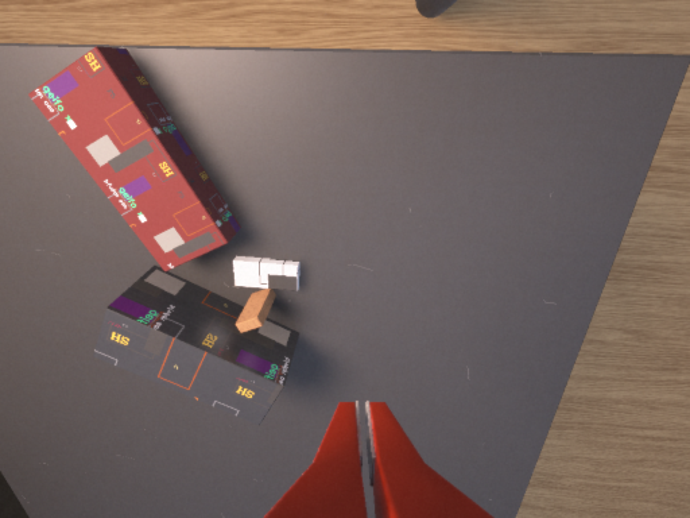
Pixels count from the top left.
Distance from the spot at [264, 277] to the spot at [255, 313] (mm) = 37
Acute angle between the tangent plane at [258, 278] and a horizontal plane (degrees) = 0
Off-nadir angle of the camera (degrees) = 27
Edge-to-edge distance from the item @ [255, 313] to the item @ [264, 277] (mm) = 4
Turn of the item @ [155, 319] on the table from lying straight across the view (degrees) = 28
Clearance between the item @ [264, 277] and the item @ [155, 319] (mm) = 26
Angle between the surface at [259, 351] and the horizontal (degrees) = 90
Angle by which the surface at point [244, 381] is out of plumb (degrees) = 90
